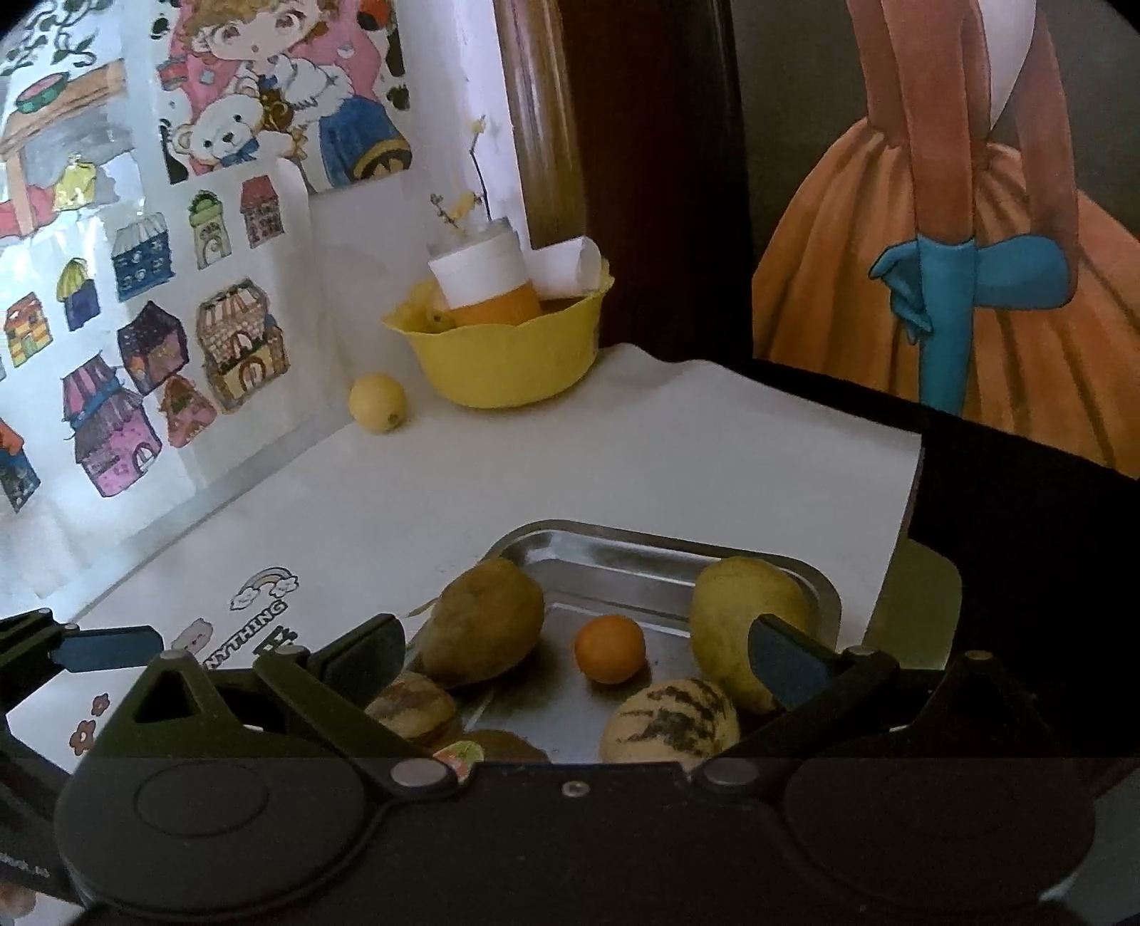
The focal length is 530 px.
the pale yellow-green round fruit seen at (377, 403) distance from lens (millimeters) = 465
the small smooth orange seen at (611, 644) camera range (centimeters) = 24
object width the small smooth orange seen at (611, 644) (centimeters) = 3
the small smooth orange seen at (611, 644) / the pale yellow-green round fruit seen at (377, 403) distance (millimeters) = 338
